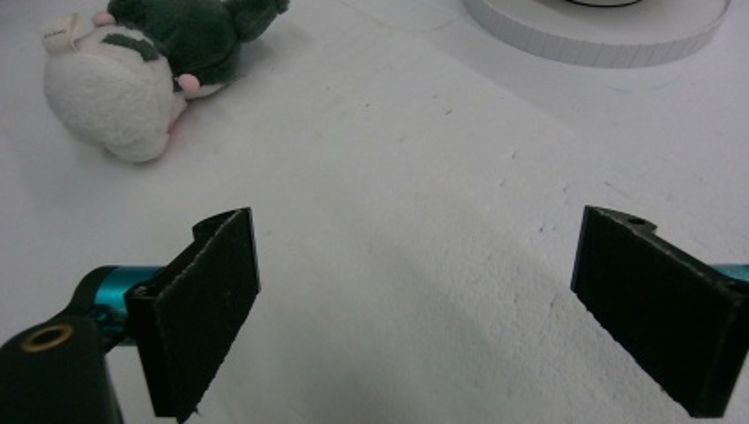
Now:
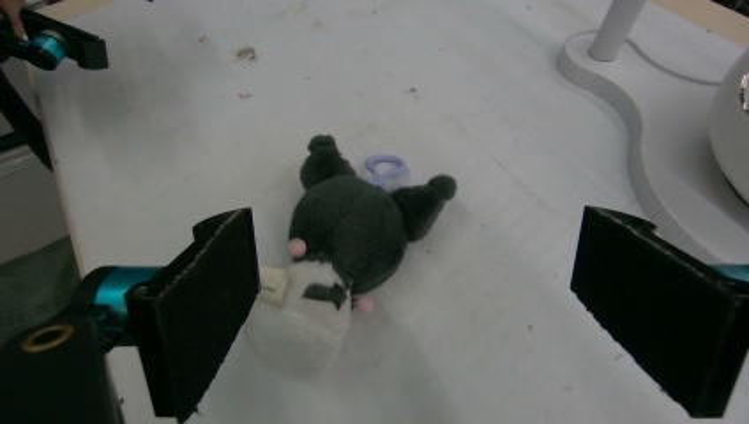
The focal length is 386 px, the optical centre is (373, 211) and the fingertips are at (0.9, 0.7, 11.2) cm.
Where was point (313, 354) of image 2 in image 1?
[115, 90]
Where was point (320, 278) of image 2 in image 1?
[125, 33]
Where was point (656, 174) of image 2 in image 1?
out of view
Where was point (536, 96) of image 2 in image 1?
out of view
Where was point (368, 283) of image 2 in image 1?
[193, 66]
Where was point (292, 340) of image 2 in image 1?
[87, 76]
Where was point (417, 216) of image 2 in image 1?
[243, 10]
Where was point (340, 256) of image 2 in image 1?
[153, 27]
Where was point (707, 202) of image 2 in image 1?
[538, 4]
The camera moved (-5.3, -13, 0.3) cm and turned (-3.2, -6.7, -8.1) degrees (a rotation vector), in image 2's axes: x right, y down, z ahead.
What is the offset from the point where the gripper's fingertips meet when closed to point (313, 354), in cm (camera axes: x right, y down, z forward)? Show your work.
In image 1: (115, 90)
Lens distortion: small
Without the rotation = (115, 90) rotated by (3.2, 6.7, 8.1) degrees = (191, 44)
Disparity in y = 44 - 354 = -310 px
Pixels from centre = 44 - 211 = -167 px
Depth = (focal length · move down - pixels from centre · move ahead) / disparity = (386 · (-13) - (-167) · 0.3) / (-310) = (-5018 - (-50.1)) / (-310) = -4967.9 / (-310) = 16.0 cm
Right of the camera = (x - centre x) · depth / focal length = (313 - 373) · 16.0 / 386 = -2.5 cm
Down from the camera = (y - centre y) · depth / focal length = (354 - 211) · 16.0 / 386 = 5.9 cm
From the fingertips = (right, down, depth) - fingertips = (-2.5, 5.9, 16.0) - (0.9, 0.7, 11.2) = (-3.4, 5.2, 4.8) cm
Between the fingers? no
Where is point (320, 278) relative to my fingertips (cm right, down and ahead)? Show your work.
In image 1: (125, 33)
Lens distortion: small
Without the rotation = (125, 33) rotated by (3.2, 6.7, 8.1) degrees = (206, -11)
Disparity in y = -11 - 278 = -289 px
Pixels from centre = -11 - 211 = -222 px
Depth = (focal length · move down - pixels from centre · move ahead) / disparity = (386 · (-13) - (-222) · 0.3) / (-289) = (-5018 - (-66.6)) / (-289) = -4951.4 / (-289) = 17.1 cm
Right of the camera = (x - centre x) · depth / focal length = (320 - 373) · 17.1 / 386 = -2.3 cm
Down from the camera = (y - centre y) · depth / focal length = (278 - 211) · 17.1 / 386 = 3.0 cm
From the fingertips = (right, down, depth) - fingertips = (-2.3, 3.0, 17.1) - (0.9, 0.7, 11.2) = (-3.2, 2.3, 5.9) cm
Between the fingers? no
